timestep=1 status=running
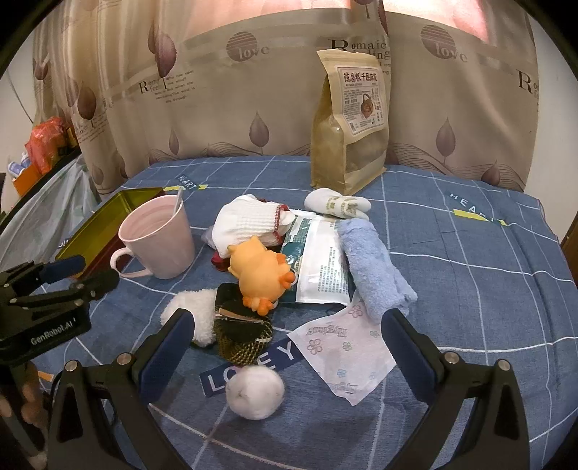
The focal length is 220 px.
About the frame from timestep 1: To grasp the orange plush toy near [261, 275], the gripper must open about 4.8 cm.
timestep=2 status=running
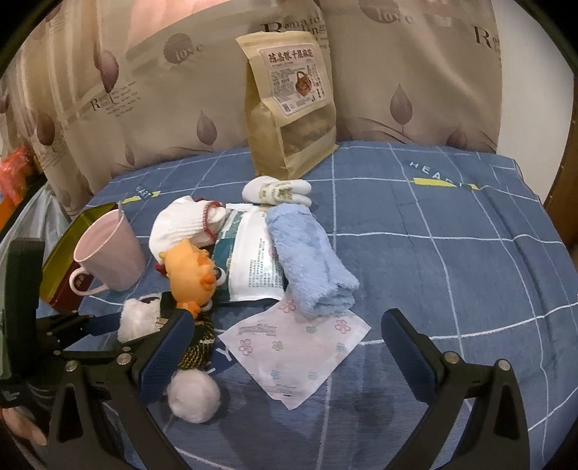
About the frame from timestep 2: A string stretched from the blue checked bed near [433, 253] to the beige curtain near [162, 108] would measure 61.9 cm.
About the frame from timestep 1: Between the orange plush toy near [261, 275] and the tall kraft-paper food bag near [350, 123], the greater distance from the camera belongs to the tall kraft-paper food bag.
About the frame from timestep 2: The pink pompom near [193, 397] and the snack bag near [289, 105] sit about 35.8 cm from each other.
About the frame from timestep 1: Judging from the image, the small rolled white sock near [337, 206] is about 8.7 cm long.
